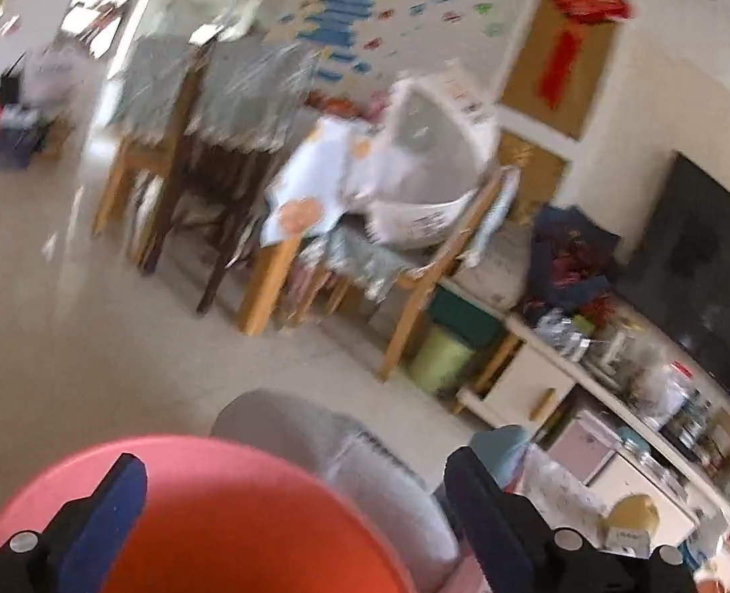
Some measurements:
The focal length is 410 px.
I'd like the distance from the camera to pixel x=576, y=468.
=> 1.28 meters.
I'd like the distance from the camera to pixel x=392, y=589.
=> 0.18 meters.
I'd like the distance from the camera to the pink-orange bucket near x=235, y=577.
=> 0.21 meters.
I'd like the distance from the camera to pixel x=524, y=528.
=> 0.08 meters.
